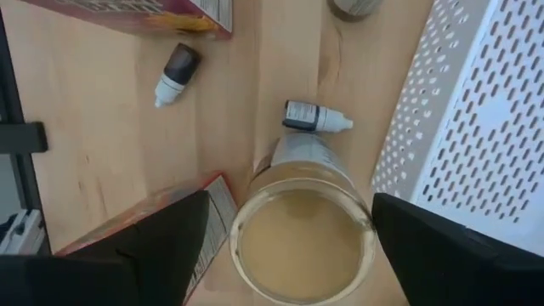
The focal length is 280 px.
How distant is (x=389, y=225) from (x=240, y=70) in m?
0.153

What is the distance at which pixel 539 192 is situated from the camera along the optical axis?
200 millimetres

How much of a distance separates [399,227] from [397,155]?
0.121 m

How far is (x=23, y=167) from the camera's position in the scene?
0.241 metres

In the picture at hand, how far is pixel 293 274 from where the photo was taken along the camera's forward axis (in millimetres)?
113

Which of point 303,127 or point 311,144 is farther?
point 303,127

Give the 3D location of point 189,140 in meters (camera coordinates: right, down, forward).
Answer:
(-0.065, -0.011, 0.221)

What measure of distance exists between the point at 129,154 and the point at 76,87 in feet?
0.217

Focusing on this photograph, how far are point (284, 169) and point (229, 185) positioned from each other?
12.0 centimetres

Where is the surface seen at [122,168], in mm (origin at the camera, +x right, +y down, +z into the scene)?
(-125, 12, 233)

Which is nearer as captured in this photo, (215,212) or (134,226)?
(134,226)

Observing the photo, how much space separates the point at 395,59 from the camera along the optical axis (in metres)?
0.191

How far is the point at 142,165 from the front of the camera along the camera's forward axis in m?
0.231

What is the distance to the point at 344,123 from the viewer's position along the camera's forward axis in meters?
0.197

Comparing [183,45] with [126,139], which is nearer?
[183,45]

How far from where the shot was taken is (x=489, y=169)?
0.200m

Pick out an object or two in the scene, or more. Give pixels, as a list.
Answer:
- clear jar [305,229]

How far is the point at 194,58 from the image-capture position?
7.54 inches
